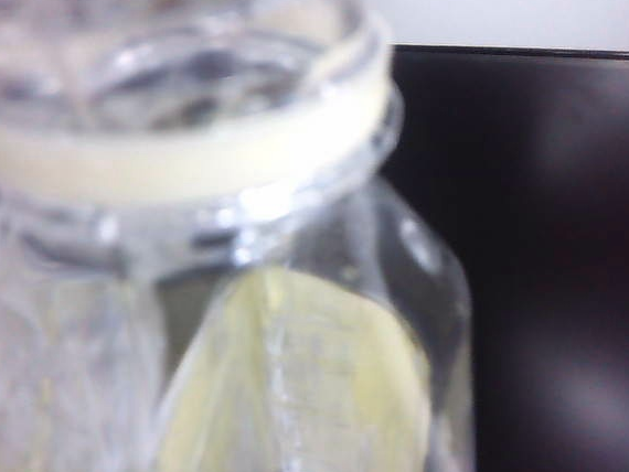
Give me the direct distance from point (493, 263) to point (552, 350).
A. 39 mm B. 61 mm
A. 39 mm

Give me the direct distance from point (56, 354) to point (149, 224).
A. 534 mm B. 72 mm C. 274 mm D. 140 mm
B. 72 mm

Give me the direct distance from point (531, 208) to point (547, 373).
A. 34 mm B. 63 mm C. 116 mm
B. 63 mm

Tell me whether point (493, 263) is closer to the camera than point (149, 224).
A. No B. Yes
B. Yes

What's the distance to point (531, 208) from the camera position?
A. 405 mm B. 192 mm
B. 192 mm

